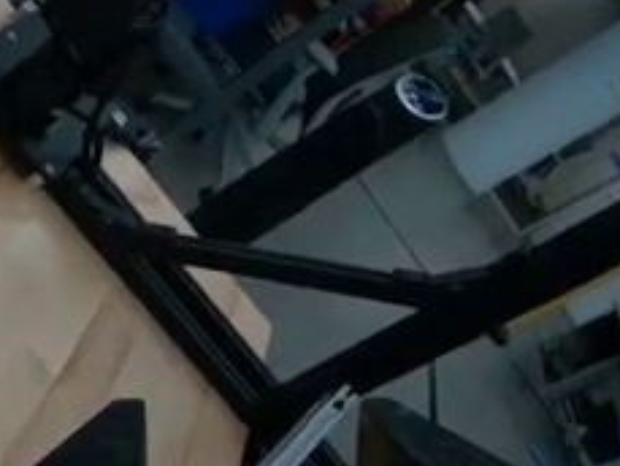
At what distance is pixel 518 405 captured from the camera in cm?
525.8

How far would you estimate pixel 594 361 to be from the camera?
18.925 feet

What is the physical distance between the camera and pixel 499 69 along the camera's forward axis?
5.826 meters

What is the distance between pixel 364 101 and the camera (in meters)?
1.861

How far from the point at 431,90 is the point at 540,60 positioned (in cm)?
408.8

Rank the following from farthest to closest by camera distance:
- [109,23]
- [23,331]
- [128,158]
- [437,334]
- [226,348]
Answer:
[128,158], [226,348], [437,334], [109,23], [23,331]

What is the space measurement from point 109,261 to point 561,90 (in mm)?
5430

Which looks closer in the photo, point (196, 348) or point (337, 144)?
point (196, 348)

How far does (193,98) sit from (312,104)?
1.370 ft

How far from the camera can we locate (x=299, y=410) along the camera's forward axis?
2.649 feet

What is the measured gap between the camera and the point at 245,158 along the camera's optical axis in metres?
3.239

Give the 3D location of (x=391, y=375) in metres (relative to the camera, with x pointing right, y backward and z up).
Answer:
(0.068, -0.781, -0.125)

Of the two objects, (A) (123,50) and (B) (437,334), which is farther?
(B) (437,334)

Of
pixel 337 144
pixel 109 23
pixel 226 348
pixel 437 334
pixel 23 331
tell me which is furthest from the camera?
pixel 337 144

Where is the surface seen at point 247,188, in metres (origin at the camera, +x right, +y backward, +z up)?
(-0.146, -1.976, 0.098)

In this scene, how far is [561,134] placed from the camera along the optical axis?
5929 mm

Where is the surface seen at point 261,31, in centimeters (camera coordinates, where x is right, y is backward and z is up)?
(-17.9, -305.6, 68.6)

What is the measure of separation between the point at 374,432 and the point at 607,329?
6119 mm

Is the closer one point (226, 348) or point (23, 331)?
point (23, 331)

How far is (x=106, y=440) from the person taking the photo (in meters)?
0.088

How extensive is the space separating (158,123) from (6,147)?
2.390 meters

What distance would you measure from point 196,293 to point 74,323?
167mm

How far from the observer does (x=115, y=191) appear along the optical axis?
0.785m
